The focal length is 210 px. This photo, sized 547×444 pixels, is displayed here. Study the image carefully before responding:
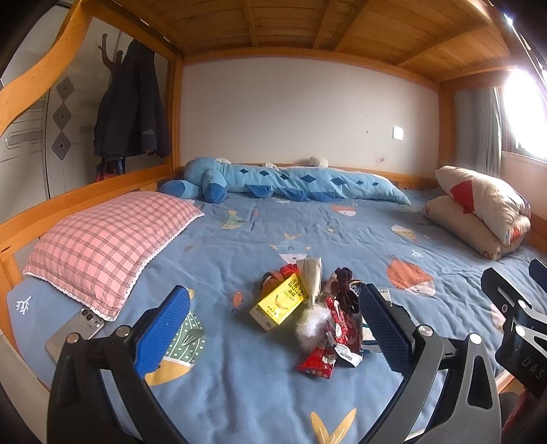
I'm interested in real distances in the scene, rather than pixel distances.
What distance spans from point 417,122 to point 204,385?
183.9 cm

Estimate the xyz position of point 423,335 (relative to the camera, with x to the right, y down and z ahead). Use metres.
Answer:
(0.059, 0.043, 0.060)

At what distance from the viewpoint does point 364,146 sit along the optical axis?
1273mm

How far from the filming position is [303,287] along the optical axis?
0.381m

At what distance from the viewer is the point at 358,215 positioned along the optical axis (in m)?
0.951

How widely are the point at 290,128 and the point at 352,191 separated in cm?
55.7

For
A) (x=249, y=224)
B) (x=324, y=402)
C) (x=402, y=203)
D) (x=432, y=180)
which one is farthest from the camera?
(x=432, y=180)

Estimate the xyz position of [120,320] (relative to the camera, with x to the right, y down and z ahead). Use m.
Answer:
(-0.285, 0.170, 0.283)

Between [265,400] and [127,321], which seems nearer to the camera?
[265,400]

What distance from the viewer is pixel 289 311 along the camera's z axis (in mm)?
325

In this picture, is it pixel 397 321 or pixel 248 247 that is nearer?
pixel 397 321

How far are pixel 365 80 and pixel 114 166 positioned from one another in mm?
1728

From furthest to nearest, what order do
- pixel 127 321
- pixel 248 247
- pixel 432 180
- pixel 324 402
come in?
pixel 432 180
pixel 248 247
pixel 127 321
pixel 324 402

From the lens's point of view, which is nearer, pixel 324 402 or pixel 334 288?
pixel 324 402

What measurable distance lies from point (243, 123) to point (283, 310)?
123.0cm

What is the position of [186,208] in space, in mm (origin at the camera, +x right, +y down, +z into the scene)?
(-344, -79, 769)

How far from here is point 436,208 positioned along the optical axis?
0.836m

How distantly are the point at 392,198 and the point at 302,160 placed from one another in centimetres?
62.9

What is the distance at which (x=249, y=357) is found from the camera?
27.1cm

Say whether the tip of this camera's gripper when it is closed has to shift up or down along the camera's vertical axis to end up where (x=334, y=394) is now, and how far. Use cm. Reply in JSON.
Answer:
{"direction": "down", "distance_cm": 18.6}

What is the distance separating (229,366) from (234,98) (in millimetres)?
1401

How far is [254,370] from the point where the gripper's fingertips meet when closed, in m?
0.206

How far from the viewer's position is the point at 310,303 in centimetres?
35.2

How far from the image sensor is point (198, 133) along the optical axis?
1.238 metres

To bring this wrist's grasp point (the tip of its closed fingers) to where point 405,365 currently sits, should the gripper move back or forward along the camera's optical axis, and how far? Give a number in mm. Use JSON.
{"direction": "back", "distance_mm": 74}

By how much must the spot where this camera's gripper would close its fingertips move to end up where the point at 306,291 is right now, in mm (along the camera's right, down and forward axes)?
(58, 79, 235)

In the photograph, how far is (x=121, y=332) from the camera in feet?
0.203
